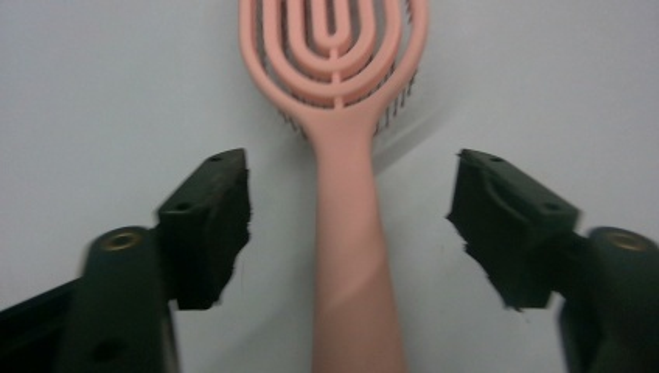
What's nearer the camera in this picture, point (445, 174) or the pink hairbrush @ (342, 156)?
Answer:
The pink hairbrush @ (342, 156).
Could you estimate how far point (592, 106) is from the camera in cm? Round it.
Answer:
15 centimeters.
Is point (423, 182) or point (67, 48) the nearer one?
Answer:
Point (423, 182).
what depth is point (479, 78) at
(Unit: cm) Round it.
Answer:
16 centimeters.
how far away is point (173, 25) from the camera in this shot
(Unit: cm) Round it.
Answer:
18 centimeters.
